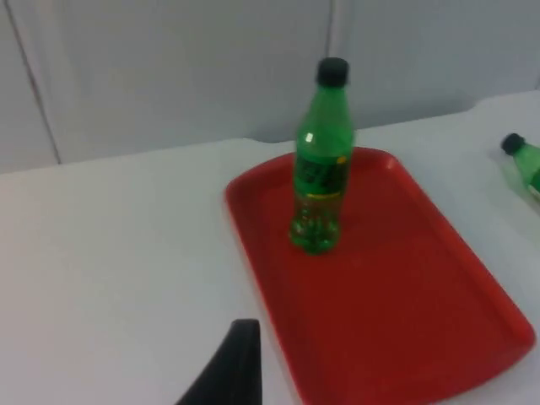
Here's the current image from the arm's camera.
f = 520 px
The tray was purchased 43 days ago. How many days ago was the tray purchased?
The tray was purchased 43 days ago.

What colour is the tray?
The tray is red.

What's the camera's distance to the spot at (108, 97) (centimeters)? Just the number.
69.3

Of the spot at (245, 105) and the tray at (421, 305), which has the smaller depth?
tray at (421, 305)

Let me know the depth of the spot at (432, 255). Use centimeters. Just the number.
62.2

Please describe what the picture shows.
The picture shows a green bottle with a black cap standing on a red tray on a white surface, with another green bottle partly visible at the right edge and a dark shape at the bottom.

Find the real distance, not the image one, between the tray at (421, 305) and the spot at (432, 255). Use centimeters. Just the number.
7.8

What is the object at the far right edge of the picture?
It is a green bottle with a black cap, partly cut off by the edge of the picture.

